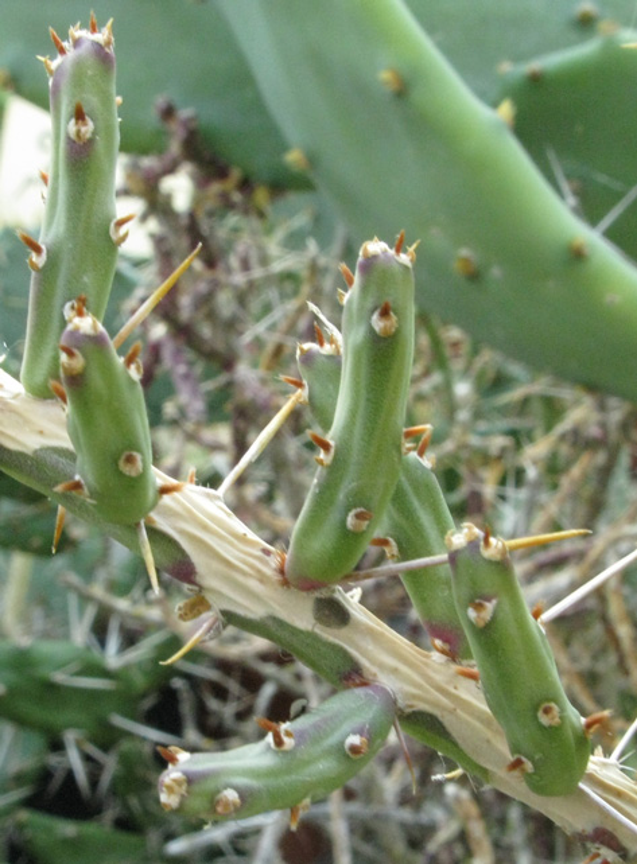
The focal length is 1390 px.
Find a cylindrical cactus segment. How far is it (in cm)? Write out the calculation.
Location: (74, 199)
Edges: (47, 396), (93, 22)
Apparent span = sqrt((93 - 47)^2 + (396 - 22)^2) = 377 px
Real span: about 4.6 cm
Depth = focal length * real span / apparent span = 1390 * 4.6 / 377 = 17.0 cm
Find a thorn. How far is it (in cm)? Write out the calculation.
Location: (261, 440)
Edges: (218, 493), (302, 390)
Apparent span = sqrt((302 - 218)^2 + (493 - 390)^2) = 133 px
Real span: about 1.8 cm
Depth = focal length * real span / apparent span = 1390 * 1.8 / 133 = 18.8 cm
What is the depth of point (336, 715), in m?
0.166
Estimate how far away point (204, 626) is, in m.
0.177
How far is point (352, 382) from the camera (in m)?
0.163
